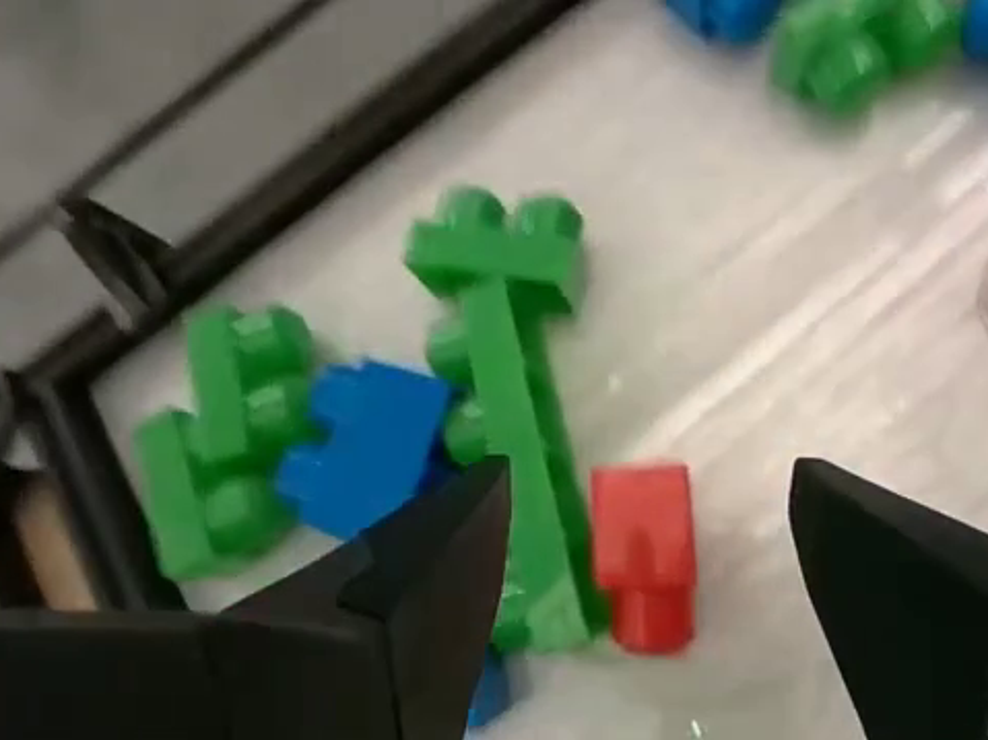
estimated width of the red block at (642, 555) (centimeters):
3.1
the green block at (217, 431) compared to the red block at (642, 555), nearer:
red block
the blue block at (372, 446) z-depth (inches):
9.1
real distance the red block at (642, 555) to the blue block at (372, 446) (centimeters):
9.9
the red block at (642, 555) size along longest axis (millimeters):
57
